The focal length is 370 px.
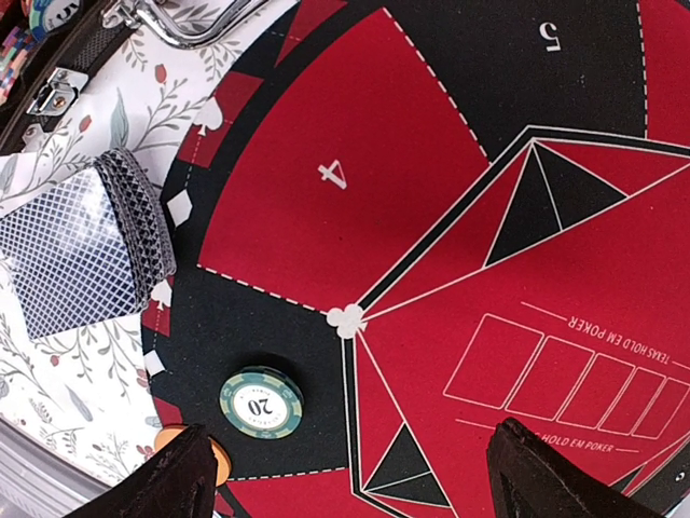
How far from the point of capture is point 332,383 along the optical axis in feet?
0.54

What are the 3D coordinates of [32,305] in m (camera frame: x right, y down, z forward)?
(-0.151, 0.024, 0.131)

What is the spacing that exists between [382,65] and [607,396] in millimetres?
208

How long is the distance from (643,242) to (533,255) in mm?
67

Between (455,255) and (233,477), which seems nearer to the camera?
(455,255)

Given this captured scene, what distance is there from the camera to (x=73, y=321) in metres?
0.13

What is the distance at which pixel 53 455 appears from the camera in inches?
7.93

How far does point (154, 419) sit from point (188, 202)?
5.10 inches

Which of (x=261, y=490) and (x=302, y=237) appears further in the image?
(x=261, y=490)

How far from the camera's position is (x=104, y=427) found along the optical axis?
7.32 inches

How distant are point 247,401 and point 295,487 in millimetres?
73

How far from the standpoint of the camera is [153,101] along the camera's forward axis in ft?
0.46

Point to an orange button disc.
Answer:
(220, 459)

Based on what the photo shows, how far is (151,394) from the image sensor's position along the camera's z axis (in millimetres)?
173

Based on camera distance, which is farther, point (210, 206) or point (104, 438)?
point (104, 438)

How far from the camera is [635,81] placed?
124mm

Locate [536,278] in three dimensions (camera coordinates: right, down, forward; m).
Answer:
(0.084, 0.010, 0.149)

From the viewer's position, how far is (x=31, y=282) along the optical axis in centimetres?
12.7
